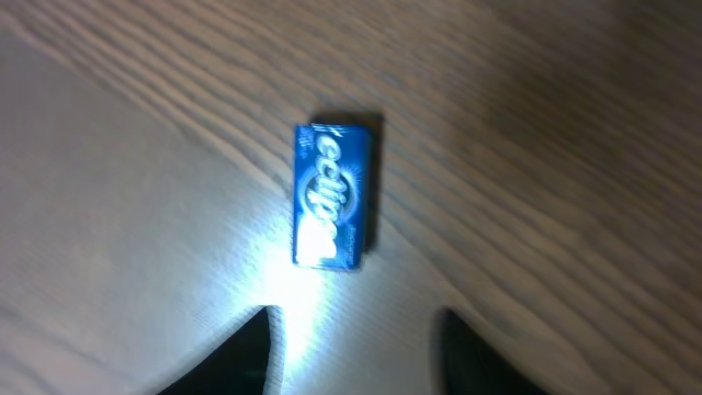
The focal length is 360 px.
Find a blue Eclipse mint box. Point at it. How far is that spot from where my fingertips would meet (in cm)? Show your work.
Where the fingertips would meet: pixel (350, 324), depth: about 9.5 cm
Blue Eclipse mint box: pixel (332, 146), depth: about 18.3 cm
Forward = object depth - fingertip depth = 18.3 - 9.5 = 8.8 cm
Right of the fingertips: about -1.0 cm
Down from the fingertips: about -6.0 cm
Total distance = sqrt(forward^2 + right^2 + down^2) = sqrt(8.8^2 + (-1.0)^2 + (-6.0)^2) = 10.7 cm
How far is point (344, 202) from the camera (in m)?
0.187
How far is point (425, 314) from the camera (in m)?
0.212
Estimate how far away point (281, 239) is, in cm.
22.0
